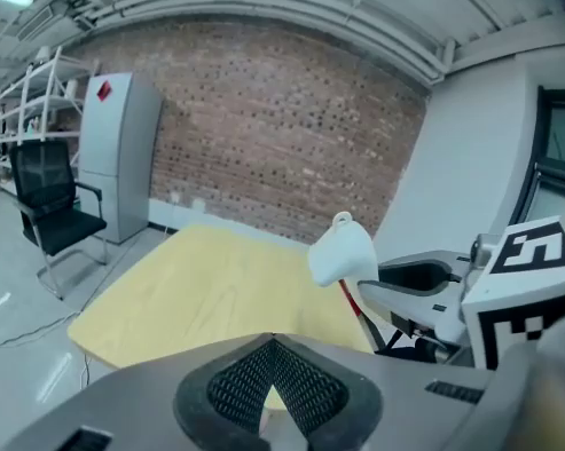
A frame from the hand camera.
please estimate depth for the table @ 210,297
Answer in centimetres.

32 cm

Please estimate how far the spot at pixel 164,187 lies from the table @ 210,297. Answer in centimetres.

177 cm

Is the spot at pixel 134,363 more remote from the camera than the spot at pixel 221,191?

no

What's the distance to the spot at pixel 222,211 from the camera position? Answer in centimetres.

172 cm

What's farther from the viewpoint: the spot at pixel 331,308 or the spot at pixel 164,222?

the spot at pixel 164,222

How far apart are the spot at pixel 221,191 and the spot at pixel 164,222 in real space, point to point? Answer in centimetres.

77 cm

Tell me the distance between the camera and the spot at pixel 164,187. Answer in centimetres.

159 cm

